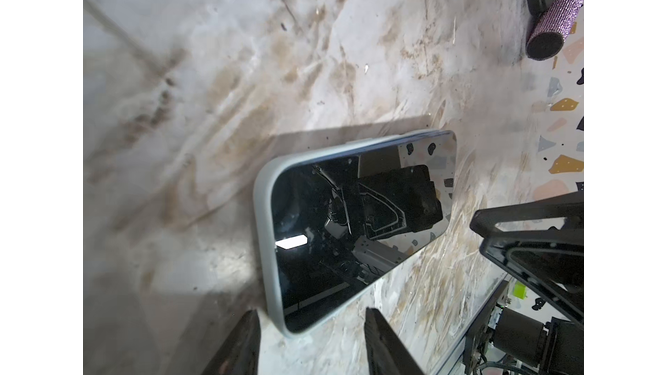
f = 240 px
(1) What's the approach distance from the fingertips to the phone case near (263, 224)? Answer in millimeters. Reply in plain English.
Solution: Still 10 mm.
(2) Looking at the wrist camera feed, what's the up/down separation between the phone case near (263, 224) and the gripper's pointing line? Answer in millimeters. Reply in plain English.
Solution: Nudge it 39 mm up.
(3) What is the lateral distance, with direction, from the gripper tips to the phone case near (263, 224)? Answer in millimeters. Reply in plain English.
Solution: About 17 mm to the left.
